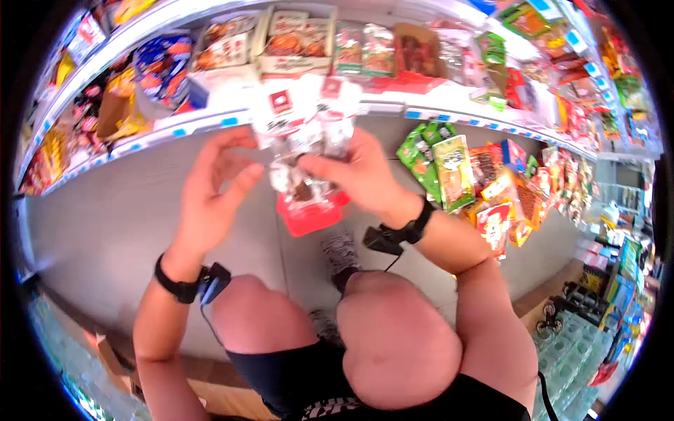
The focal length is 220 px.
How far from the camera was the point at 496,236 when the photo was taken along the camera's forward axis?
66.9cm

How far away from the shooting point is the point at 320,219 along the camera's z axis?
0.887ft

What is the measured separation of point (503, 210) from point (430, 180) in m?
0.34

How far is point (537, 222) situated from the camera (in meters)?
0.68

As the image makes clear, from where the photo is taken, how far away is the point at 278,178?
245 millimetres

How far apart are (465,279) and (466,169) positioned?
19.39 inches

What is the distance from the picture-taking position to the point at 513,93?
465 mm

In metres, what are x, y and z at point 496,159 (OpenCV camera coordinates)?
(0.637, -0.194, 0.705)

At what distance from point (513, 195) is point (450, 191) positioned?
0.30 m

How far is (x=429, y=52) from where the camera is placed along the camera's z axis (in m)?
0.44

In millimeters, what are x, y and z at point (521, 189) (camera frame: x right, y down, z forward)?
(775, -74, 683)

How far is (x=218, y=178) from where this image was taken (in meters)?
0.24

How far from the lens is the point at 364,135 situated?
0.799ft

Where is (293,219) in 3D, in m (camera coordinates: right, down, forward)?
(-0.060, 0.017, 0.264)

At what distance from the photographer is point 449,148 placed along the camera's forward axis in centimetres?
63.3

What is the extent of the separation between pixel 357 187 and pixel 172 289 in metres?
0.27
